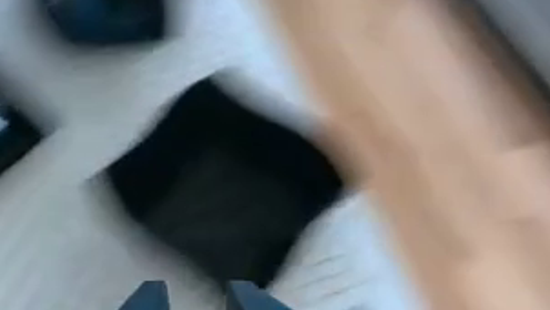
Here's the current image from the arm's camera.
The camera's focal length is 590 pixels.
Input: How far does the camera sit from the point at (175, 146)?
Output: 289 mm
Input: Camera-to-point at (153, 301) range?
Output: 93 mm
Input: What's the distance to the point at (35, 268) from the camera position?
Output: 268 mm
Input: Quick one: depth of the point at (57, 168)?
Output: 299 mm
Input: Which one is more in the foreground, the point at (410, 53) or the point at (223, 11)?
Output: the point at (223, 11)
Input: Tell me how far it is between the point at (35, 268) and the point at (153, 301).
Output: 202 mm
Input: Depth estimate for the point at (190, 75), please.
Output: 340 mm
